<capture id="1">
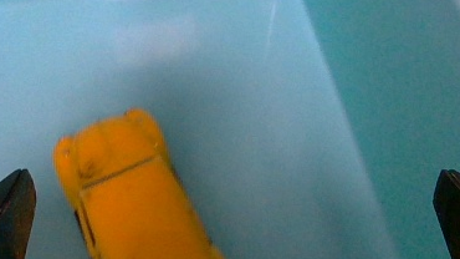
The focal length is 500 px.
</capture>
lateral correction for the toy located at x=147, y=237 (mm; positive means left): 21
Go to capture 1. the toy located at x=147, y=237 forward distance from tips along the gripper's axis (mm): 43
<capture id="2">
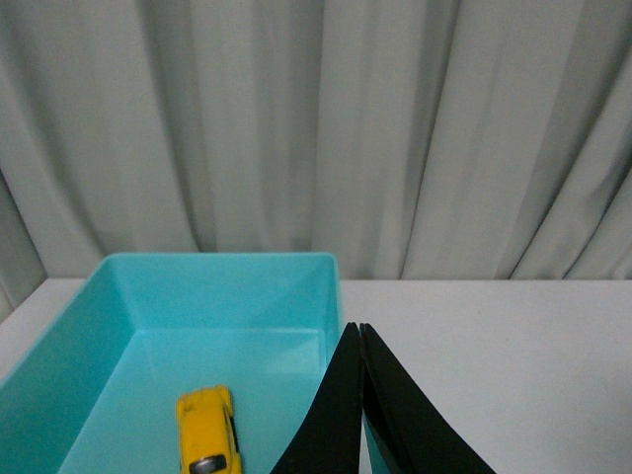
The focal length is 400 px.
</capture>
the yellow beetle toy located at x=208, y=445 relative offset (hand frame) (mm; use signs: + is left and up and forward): 90, -212, 104
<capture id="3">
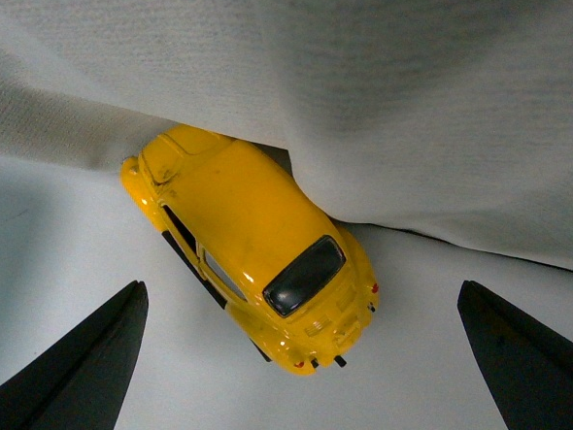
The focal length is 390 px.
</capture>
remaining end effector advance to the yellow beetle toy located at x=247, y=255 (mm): 6
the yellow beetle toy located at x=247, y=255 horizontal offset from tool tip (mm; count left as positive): 13
